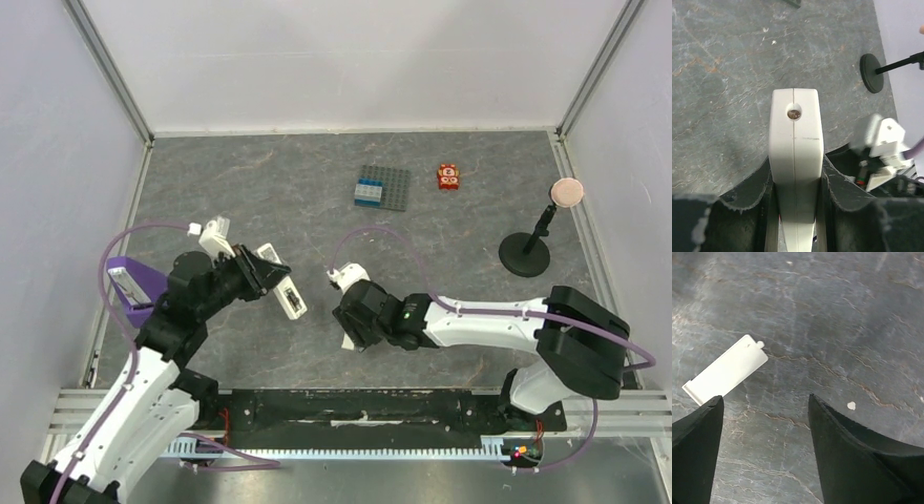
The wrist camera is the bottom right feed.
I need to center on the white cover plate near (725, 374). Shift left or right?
left
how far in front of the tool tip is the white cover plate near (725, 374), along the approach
2.7 cm
